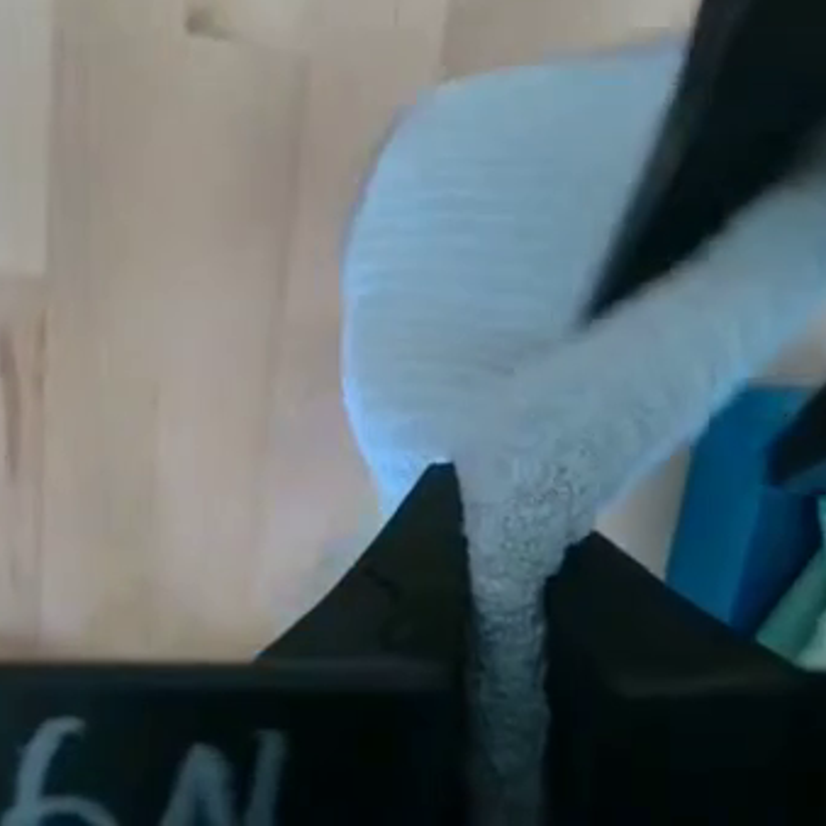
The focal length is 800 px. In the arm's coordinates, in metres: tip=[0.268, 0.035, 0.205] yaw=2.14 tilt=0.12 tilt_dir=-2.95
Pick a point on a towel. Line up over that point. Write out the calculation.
Towel: pixel (500, 605)
Where the gripper would land: (397, 298)
Gap right in the picture ≈ -0.001 m
Gap up in the picture ≈ 0.004 m
Picture right, in the arm's axes = (cos(yaw), sin(yaw)) = (cos(2.14), sin(2.14)) = (-0.539, 0.842)
Picture up, in the arm's axes = (-sin(yaw), cos(yaw)) = (-0.842, -0.539)
Move = gap right · picture right + gap up · picture up = -0.001 · (-0.539, 0.842) + 0.004 · (-0.842, -0.539) = (-0.003, -0.003) m
Goal = tip + move = (0.268, 0.035) + (-0.003, -0.003) = (0.265, 0.032) m
Distance to move = √((-0.003)² + (-0.003)²) = 0.004 m
Already lined up (within 0.02 m)? 0.004 < 0.02, so yes
